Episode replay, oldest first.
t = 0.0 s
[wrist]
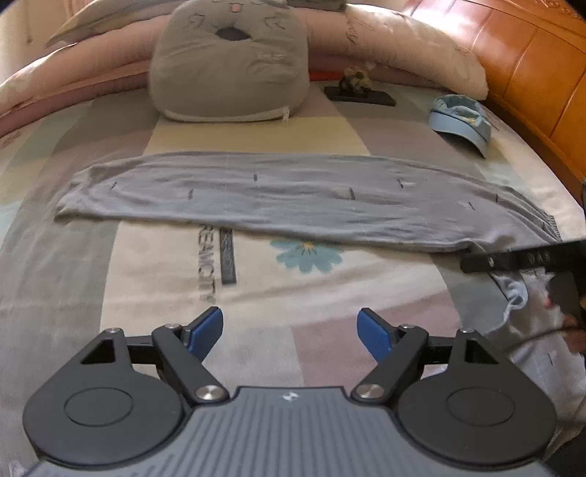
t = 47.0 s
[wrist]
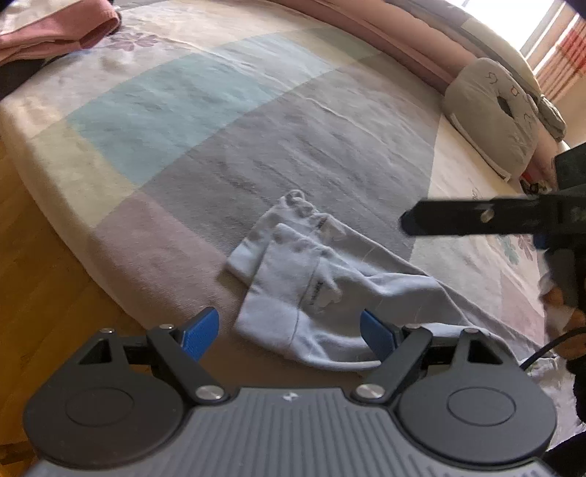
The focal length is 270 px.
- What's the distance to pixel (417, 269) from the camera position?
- 24.3cm
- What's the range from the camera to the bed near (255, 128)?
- 27.8cm
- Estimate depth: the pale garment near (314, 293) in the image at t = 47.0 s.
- 19.7cm
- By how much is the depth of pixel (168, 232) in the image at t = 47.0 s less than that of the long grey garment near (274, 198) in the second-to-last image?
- 12.0cm
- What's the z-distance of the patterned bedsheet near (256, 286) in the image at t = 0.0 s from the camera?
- 24.4cm
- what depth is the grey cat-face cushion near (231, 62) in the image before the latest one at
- 38.7cm
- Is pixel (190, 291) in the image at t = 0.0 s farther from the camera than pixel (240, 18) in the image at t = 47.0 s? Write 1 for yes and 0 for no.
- 0
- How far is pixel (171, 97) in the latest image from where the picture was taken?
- 26.8cm
